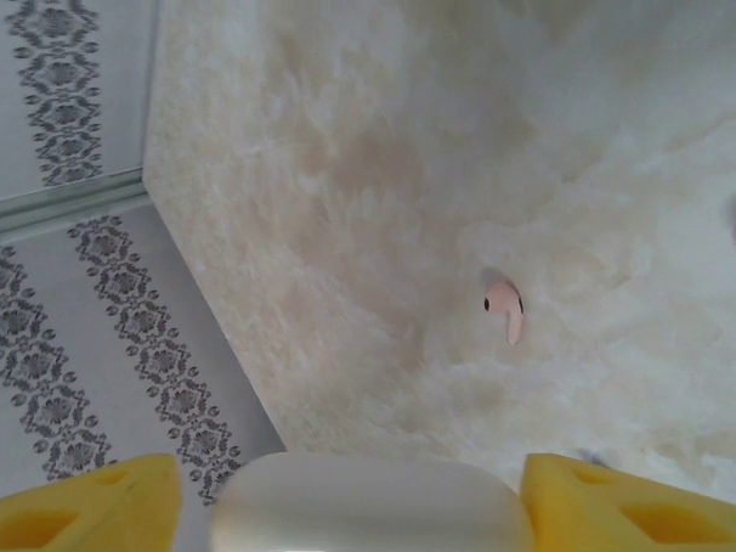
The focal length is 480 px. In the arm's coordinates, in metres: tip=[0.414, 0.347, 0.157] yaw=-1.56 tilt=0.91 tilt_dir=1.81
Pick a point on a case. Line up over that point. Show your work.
Case: at (372, 524)
Going straight down, the gripper lands at: (350, 477)
Gap right in the picture ≈ 0.013 m
Gap up in the picture ≈ 0.010 m (measured parallel to the ground, though from here the point appears below the landing spot)
Picture right, in the arm's axes = (cos(yaw), sin(yaw)) = (cos(-1.56), sin(-1.56)) = (0.011, -1.000)
Picture up, in the arm's axes = (-sin(yaw), cos(yaw)) = (1.000, 0.011)
Move = gap right * picture right + gap up * picture up = 0.013 * (0.011, -1.000) + 0.010 * (1.000, 0.011) = (0.010, -0.013) m
Goal = tip + move = (0.414, 0.347) + (0.010, -0.013) = (0.424, 0.334) m
Length of the move = sqrt(0.010^2 + (-0.013)^2) = 0.016 m
Lined up before moving (within 0.02 m)? 0.016 < 0.02, so yes
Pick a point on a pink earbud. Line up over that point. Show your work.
Pink earbud: at (507, 307)
Going straight down, the gripper lands at: (350, 477)
Gap right in the picture ≈ -0.051 m (measured parallel to the ground, though from here the point appears right of the landing spot)
Gap up in the picture ≈ -0.053 m (measured parallel to the ground, though from here the point appears above the landing spot)
Picture right, in the arm's axes = (cos(yaw), sin(yaw)) = (cos(-1.56), sin(-1.56)) = (0.011, -1.000)
Picture up, in the arm's axes = (-sin(yaw), cos(yaw)) = (1.000, 0.011)
Move = gap right * picture right + gap up * picture up = -0.051 * (0.011, -1.000) + (-0.053) * (1.000, 0.011) = (-0.054, 0.050) m
Goal = tip + move = (0.414, 0.347) + (-0.054, 0.050) = (0.360, 0.397) m
Length of the move = sqrt((-0.054)^2 + 0.050^2) = 0.074 m
Lined up before moving (within 0.02 m)? 0.074 >= 0.02, so no
